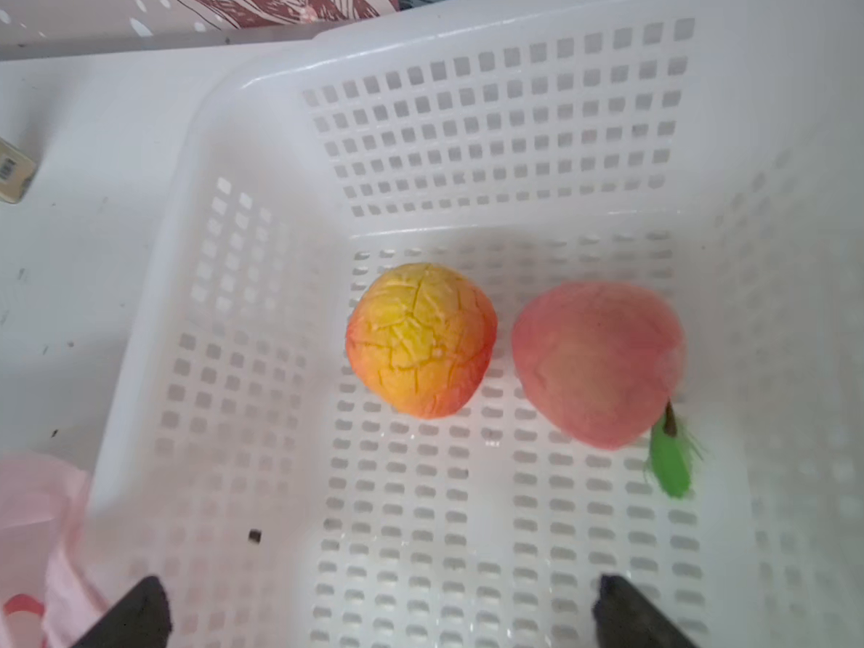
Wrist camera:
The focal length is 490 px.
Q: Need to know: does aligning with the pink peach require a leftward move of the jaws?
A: No
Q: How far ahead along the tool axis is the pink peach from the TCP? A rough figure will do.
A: 93 millimeters more.
